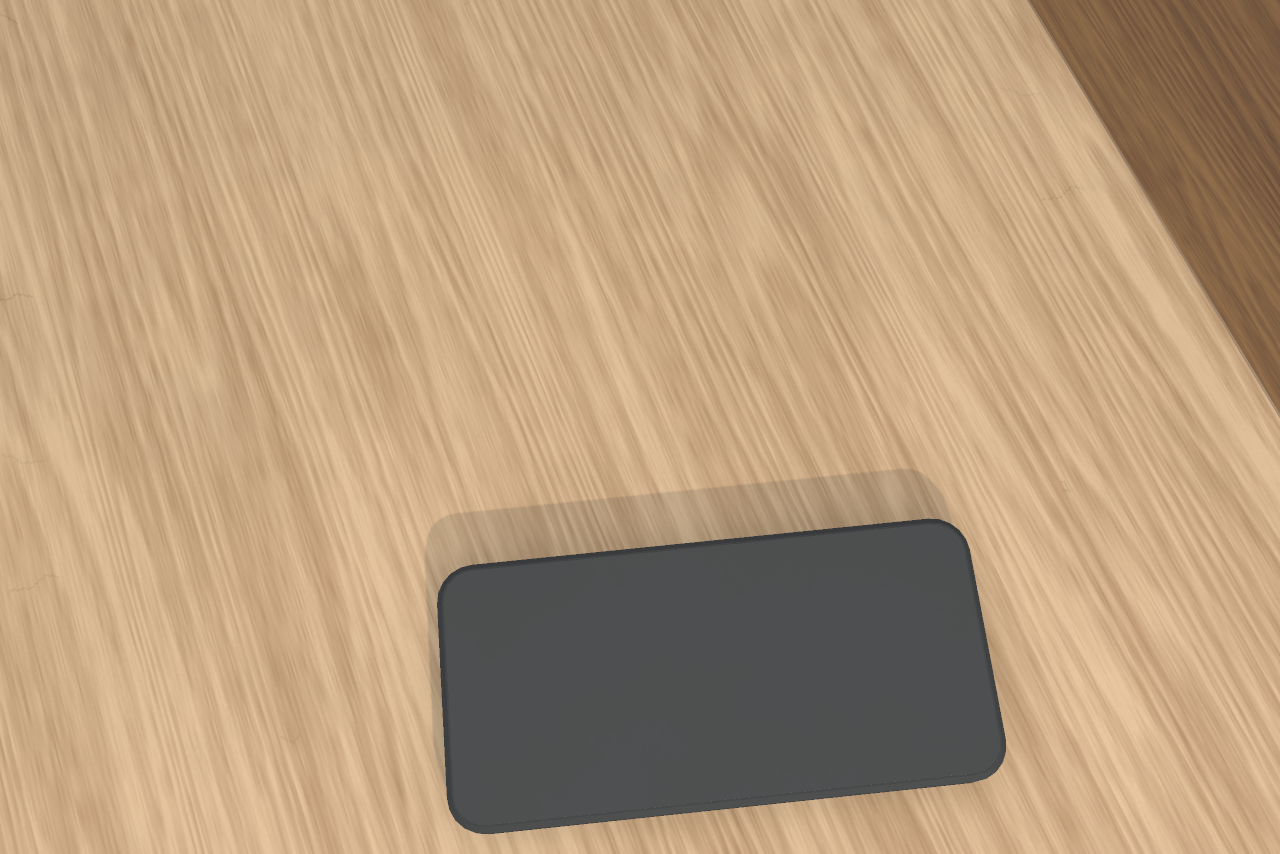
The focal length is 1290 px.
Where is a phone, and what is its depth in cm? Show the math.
Pixel: (714, 676)
Endpoints: (442, 703), (987, 646)
Apparent size = √((987 - 442)² + (703 - 646)²) = 548 px
True size ≈ 14.2 cm
Depth = focal length × true size / apparent size = 1290 × 14.2 / 548 = 33.4 cm
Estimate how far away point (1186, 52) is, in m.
1.40
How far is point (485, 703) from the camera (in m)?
0.33
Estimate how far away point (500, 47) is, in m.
0.41
